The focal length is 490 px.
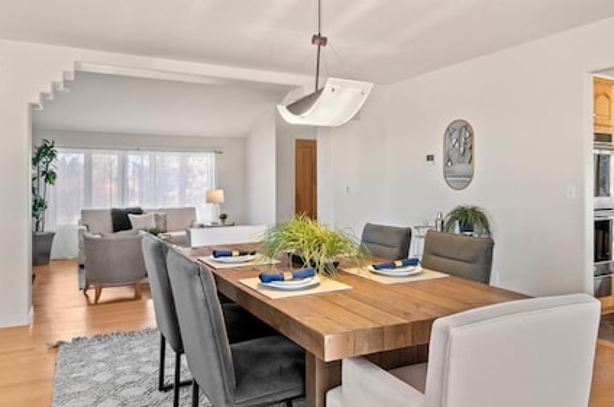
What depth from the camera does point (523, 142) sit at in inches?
169

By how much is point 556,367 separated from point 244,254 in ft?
6.17

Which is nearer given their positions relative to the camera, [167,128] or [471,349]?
[471,349]

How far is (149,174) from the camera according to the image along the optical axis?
8.71 metres

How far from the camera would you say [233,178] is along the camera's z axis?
932 cm

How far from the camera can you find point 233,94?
25.5ft

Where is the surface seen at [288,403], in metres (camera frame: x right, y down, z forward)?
(-0.09, 0.99, 2.50)

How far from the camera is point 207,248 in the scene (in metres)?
3.34

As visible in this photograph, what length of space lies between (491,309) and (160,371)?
2189mm

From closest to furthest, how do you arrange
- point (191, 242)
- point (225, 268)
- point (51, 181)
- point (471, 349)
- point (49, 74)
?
1. point (471, 349)
2. point (225, 268)
3. point (191, 242)
4. point (49, 74)
5. point (51, 181)

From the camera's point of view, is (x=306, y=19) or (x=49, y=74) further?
(x=49, y=74)

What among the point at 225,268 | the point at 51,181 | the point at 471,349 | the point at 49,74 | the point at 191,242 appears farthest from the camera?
the point at 51,181

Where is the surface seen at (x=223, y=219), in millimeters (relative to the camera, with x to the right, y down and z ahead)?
(-1426, 265, 8492)

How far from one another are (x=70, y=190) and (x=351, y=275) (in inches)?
282

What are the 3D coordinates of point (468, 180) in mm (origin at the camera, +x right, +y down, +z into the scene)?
(1609, -235, 4899)

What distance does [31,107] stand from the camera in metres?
4.30

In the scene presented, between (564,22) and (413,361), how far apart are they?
2995 mm

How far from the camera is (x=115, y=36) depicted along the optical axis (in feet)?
13.0

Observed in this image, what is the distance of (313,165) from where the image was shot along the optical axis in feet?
29.3

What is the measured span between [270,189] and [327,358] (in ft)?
23.0

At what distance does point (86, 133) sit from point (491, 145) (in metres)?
6.56

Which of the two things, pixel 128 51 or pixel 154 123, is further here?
pixel 154 123

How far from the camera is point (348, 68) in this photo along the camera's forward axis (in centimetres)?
513
